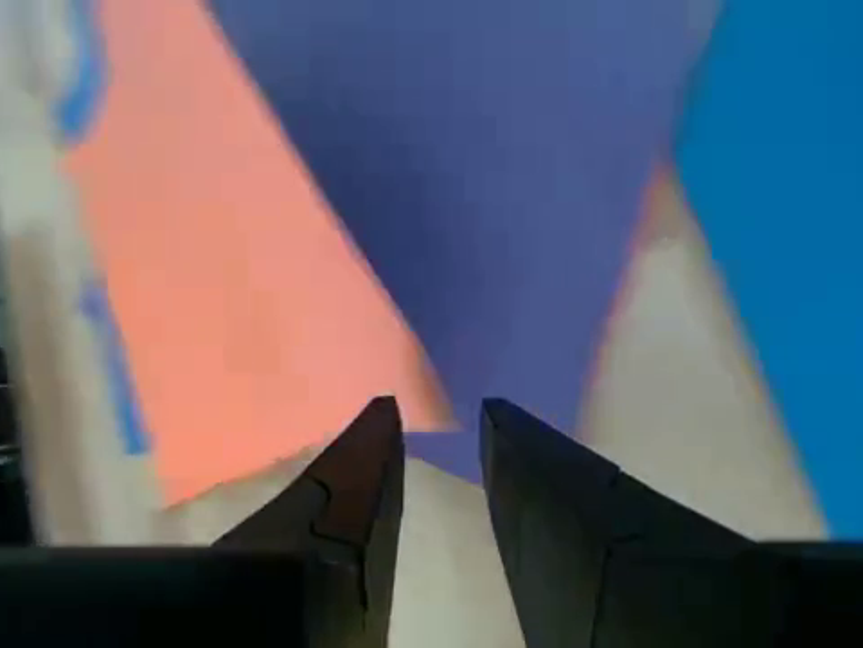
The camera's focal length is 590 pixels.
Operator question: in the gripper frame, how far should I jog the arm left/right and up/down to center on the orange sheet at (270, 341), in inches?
Go 3.0 in left and 2.4 in down.

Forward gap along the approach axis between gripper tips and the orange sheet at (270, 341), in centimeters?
Still 19.2 cm.

